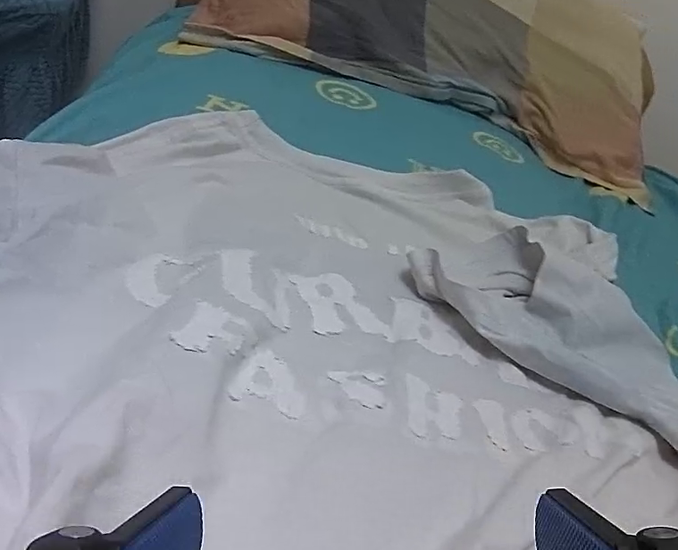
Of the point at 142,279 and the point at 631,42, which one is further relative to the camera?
the point at 631,42

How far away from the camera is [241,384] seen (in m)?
0.289

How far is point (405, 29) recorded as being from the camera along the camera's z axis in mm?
861

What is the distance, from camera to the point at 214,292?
33.1cm

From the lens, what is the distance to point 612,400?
0.361m

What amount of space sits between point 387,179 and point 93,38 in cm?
86.2

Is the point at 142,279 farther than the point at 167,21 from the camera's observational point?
No

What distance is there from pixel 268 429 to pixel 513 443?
12.7 cm

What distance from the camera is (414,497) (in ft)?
0.883

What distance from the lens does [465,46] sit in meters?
0.890

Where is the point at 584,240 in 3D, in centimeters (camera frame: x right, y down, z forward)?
(19.6, -3.0, 51.2)

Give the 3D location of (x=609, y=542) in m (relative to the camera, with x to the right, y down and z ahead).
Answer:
(0.047, 0.046, 0.102)

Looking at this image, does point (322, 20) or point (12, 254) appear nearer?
point (12, 254)

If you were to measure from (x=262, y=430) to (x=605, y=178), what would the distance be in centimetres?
77.6

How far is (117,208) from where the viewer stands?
0.368 meters

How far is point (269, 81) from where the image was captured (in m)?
0.715

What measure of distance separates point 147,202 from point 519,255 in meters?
0.252
